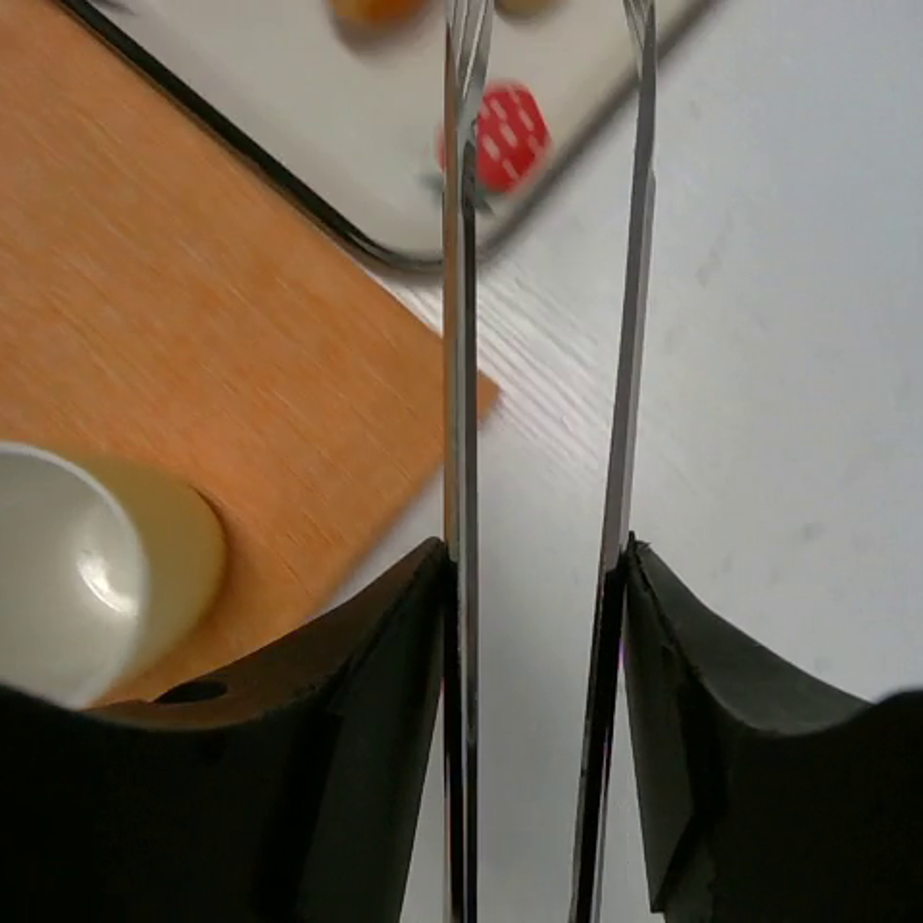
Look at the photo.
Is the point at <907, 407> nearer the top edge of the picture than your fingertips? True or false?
True.

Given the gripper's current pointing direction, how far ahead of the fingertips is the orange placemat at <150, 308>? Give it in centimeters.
15.7cm forward.

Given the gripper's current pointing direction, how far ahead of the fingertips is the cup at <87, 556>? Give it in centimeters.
6.8cm forward.

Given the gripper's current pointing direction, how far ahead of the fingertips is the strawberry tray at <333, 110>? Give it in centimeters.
23.3cm forward.

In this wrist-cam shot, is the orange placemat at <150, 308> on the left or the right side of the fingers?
Confirmed: left.

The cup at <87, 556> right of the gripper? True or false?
false

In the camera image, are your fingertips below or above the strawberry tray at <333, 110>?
The fingertips appear below the strawberry tray at <333, 110> in the camera image.

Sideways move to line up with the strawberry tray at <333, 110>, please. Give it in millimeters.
About 93mm to the left.

